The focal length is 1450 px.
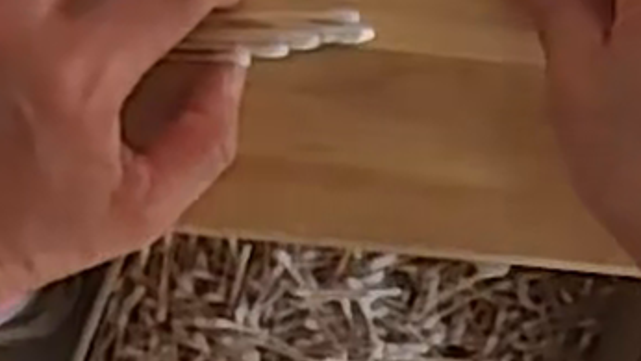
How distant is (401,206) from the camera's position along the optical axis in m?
0.44

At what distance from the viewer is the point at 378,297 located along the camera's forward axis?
88.2cm

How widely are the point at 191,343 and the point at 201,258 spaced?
0.05 m

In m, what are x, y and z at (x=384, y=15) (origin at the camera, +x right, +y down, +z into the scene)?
(0.019, -0.050, 0.441)

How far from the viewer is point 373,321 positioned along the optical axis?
0.88 metres

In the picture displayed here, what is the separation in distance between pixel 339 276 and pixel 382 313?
34mm

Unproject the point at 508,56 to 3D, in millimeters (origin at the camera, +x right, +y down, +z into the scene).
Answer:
(57, -38, 441)

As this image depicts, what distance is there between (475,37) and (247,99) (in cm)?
7.2

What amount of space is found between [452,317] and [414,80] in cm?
47.5

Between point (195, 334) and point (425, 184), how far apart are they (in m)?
0.45

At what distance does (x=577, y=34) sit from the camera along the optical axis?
40.2 centimetres

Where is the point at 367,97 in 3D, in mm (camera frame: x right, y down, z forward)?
(14, -25, 439)

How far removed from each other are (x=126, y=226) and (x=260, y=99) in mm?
57

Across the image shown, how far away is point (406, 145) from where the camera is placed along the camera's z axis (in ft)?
1.45

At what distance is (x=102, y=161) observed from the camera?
392 millimetres

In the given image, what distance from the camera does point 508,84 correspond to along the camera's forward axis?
0.44m

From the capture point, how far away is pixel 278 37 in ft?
1.42

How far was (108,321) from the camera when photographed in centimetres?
88.1
